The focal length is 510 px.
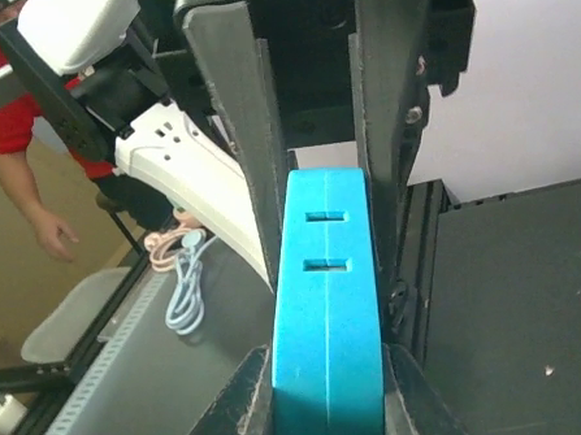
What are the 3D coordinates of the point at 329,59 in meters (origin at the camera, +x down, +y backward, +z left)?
(-0.049, -0.155, -0.012)

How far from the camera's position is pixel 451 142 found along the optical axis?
672 mm

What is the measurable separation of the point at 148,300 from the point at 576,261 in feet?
2.058

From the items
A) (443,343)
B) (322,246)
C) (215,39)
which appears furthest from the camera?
(443,343)

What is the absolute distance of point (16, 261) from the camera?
2.924m

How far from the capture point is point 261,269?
1.448 feet

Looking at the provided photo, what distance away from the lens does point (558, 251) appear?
510 mm

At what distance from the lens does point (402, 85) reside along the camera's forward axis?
12.4cm

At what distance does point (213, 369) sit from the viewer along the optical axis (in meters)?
0.630

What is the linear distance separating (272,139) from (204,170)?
0.308 meters

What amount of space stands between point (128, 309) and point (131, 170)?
470mm

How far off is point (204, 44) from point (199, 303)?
0.643m

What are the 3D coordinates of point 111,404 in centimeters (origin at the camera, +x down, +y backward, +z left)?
(24.2, -67.6, 23.2)

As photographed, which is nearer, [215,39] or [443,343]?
[215,39]

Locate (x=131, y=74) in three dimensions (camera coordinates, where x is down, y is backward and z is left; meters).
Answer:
(-0.122, -0.435, 0.135)

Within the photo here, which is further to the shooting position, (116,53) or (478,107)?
(478,107)

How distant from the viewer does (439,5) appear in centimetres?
15.4

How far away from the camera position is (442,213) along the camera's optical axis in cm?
65.2

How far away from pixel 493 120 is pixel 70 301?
44.71 inches

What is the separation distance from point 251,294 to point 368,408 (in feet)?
2.134

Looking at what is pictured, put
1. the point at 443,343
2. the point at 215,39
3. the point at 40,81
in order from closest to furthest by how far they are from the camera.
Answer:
the point at 215,39, the point at 40,81, the point at 443,343

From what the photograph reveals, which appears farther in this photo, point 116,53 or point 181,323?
point 181,323

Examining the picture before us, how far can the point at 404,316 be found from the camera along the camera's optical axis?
1.743ft
